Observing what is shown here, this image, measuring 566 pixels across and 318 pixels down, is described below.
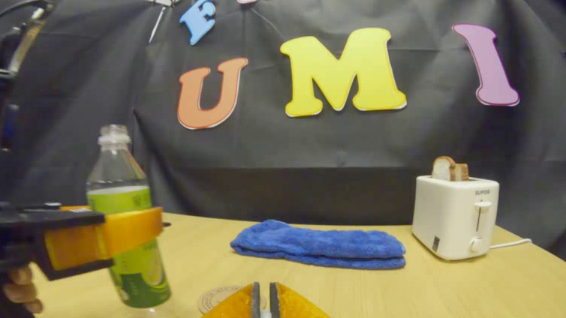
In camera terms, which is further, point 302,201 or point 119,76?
point 119,76

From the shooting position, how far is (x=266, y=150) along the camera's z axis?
0.731 meters

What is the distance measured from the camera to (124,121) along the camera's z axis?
3.241 ft

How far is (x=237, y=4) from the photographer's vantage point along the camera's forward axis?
2.864ft

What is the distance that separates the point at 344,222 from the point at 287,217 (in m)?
0.166

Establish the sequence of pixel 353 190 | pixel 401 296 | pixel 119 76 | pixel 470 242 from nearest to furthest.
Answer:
1. pixel 401 296
2. pixel 470 242
3. pixel 353 190
4. pixel 119 76

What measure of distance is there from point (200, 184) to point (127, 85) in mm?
757

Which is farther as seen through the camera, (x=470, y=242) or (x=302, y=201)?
(x=302, y=201)

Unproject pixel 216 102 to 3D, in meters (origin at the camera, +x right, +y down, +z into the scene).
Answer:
(-0.236, -0.236, 0.834)

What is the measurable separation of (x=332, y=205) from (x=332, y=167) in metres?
0.118

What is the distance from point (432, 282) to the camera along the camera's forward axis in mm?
278

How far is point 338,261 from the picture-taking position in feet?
1.263

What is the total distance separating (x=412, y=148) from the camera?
57.1 cm

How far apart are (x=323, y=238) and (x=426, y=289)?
0.235 meters

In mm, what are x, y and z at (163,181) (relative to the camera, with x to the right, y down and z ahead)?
(-484, 95, 896)

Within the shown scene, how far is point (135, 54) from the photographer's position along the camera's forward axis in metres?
1.041

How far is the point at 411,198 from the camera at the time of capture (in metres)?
0.573
